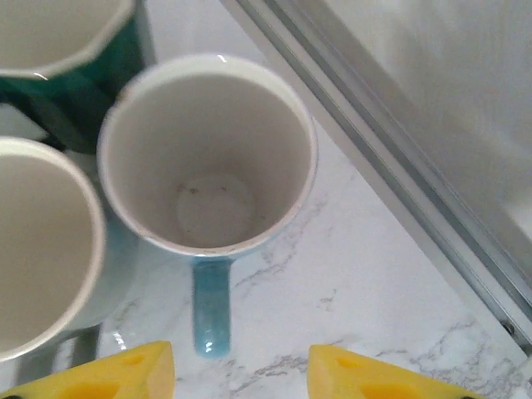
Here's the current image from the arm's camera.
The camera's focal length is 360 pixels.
planar end effector move to the textured blue ceramic mug near (x=207, y=146): 0.019 meters to the left, 0.027 meters up
required lateral move for the white mug near (x=40, y=263): left
